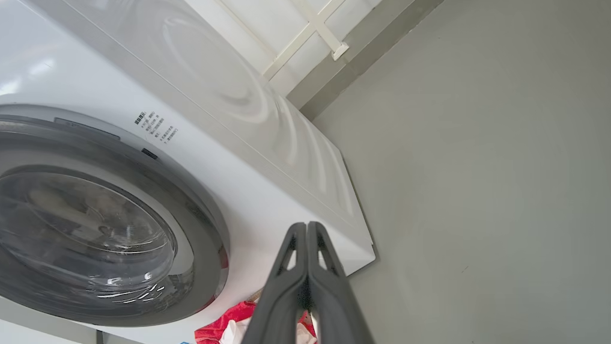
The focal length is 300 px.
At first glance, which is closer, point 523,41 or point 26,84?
point 26,84

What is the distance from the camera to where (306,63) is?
4.663 ft

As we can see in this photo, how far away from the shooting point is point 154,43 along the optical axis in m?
0.466

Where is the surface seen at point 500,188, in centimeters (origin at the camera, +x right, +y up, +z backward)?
(35.1, -3.0, -53.6)

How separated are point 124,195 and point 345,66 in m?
1.001

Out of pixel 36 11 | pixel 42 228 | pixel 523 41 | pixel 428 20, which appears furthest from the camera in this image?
pixel 428 20

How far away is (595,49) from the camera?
57.1 centimetres

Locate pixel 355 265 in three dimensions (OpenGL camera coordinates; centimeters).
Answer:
(10.5, -19.8, -60.8)

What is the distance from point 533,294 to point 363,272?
312 millimetres

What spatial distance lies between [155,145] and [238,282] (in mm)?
336

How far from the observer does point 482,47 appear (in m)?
0.814

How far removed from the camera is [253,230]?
0.518 metres

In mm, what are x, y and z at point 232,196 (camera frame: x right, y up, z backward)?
(-119, -41, -474)

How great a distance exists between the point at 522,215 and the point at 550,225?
42 millimetres

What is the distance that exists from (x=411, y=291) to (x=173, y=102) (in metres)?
0.506

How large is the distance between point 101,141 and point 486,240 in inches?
23.56

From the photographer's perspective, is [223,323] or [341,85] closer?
[223,323]

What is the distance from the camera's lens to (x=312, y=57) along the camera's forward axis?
1.407m

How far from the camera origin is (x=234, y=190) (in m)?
0.465

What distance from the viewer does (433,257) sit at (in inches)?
21.47

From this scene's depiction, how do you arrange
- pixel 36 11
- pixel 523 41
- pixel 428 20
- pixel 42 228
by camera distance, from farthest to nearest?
pixel 428 20, pixel 523 41, pixel 42 228, pixel 36 11

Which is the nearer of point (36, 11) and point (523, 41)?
point (36, 11)

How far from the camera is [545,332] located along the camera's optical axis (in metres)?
0.361
